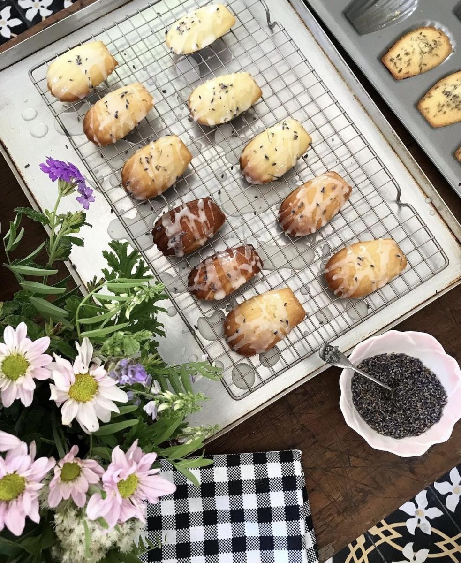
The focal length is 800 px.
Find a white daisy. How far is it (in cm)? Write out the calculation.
Position in the image: (84, 389)
Edges: (75, 343), (98, 427)
Span in pixels = sqrt((98 - 75)**2 + (427 - 343)**2) = 87 px
Physical span ~ 5.8 cm
Distance = focal length * physical span / span in pixels = 800 * 5.8 / 87 = 53.3 cm
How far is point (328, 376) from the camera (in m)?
0.803
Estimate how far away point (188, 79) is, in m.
0.828
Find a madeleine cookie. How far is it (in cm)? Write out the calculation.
Position in the image: (364, 267)
Edges: (327, 282), (402, 252)
Span in pixels = sqrt((402 - 327)**2 + (282 - 252)**2) = 81 px
Physical span ~ 7.9 cm
Distance = focal length * physical span / span in pixels = 800 * 7.9 / 81 = 78.0 cm
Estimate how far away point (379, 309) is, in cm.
79.3
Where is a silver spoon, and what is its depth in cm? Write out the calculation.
Position in the image: (346, 363)
Edges: (320, 347), (396, 405)
Span in pixels = sqrt((396 - 320)**2 + (405 - 347)**2) = 96 px
Physical span ~ 9.1 cm
Distance = focal length * physical span / span in pixels = 800 * 9.1 / 96 = 75.8 cm
